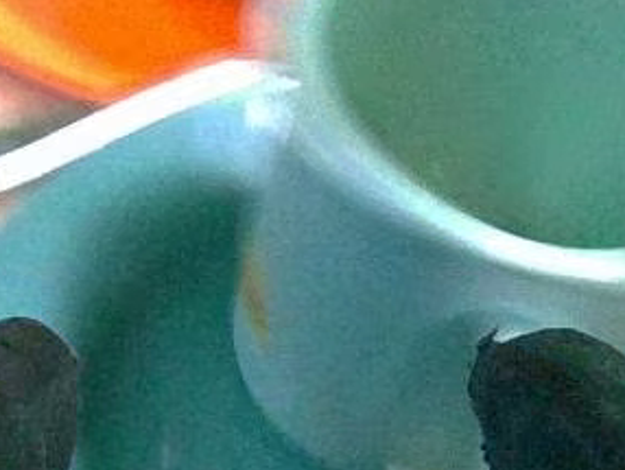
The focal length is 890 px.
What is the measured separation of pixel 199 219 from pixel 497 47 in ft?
0.224

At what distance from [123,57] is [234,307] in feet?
0.308

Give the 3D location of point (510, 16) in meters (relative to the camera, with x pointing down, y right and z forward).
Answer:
(-0.039, 0.036, 0.168)

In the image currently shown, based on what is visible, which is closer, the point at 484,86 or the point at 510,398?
the point at 510,398

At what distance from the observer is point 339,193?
0.119 meters

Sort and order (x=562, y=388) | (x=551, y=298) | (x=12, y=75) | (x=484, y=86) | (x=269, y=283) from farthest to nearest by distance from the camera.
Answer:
(x=12, y=75)
(x=484, y=86)
(x=269, y=283)
(x=551, y=298)
(x=562, y=388)

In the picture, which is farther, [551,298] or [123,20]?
[123,20]

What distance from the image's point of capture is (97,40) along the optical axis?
0.239 metres

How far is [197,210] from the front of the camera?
0.189 m

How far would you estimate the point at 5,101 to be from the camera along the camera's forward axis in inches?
8.87

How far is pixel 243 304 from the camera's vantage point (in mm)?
164

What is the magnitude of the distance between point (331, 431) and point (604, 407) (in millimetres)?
80

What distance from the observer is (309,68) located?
13.0 centimetres

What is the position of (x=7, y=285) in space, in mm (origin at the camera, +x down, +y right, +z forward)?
(9, -56, 159)

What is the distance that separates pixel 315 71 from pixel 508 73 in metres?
0.056

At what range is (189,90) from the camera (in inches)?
8.78

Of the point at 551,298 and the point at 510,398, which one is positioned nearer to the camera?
the point at 510,398

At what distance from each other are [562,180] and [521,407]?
0.096 meters

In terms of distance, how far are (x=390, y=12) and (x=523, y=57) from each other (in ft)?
0.094

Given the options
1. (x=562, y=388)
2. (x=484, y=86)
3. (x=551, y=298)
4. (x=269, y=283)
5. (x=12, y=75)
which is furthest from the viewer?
(x=12, y=75)

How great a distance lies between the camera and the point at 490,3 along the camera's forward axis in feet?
0.548

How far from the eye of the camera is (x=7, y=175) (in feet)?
0.664

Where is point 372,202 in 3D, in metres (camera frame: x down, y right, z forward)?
(-0.004, 0.008, 0.116)
